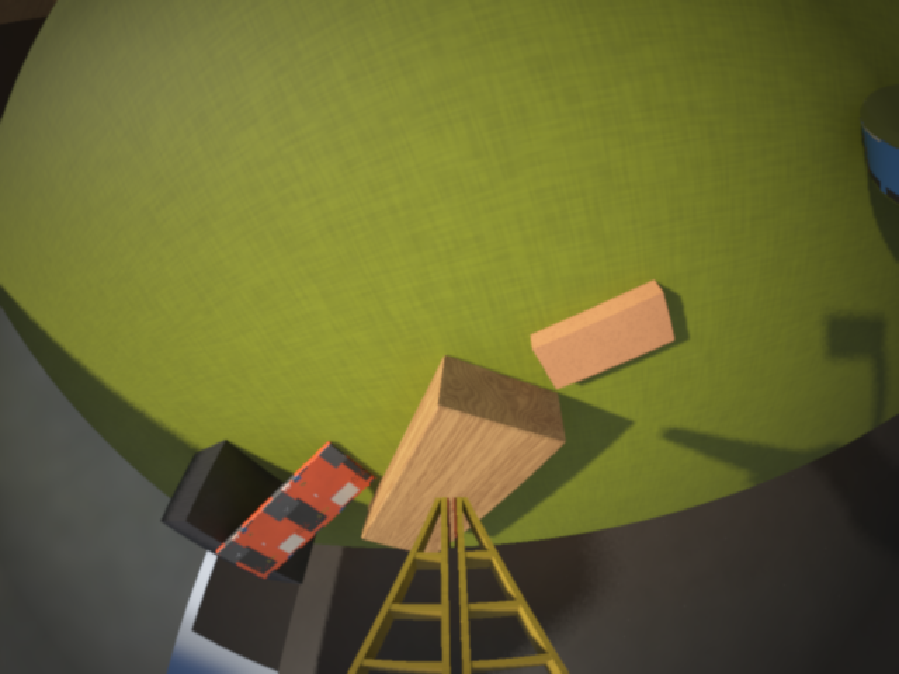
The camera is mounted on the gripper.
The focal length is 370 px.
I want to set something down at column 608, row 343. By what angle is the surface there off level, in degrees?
0°.
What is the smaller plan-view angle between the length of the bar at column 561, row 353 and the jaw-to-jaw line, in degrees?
32°.
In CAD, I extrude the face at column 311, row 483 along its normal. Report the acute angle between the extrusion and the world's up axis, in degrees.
39°.
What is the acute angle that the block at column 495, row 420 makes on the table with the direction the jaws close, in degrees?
68°.
